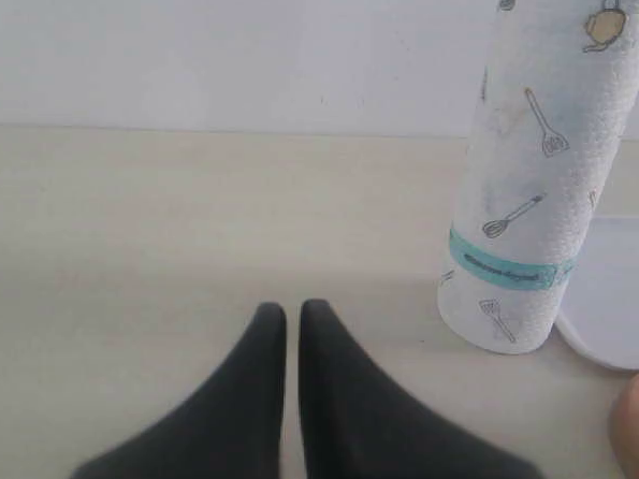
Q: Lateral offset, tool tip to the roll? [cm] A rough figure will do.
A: 13 centimetres right.
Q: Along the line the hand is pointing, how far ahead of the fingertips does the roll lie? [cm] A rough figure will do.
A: 19 centimetres.
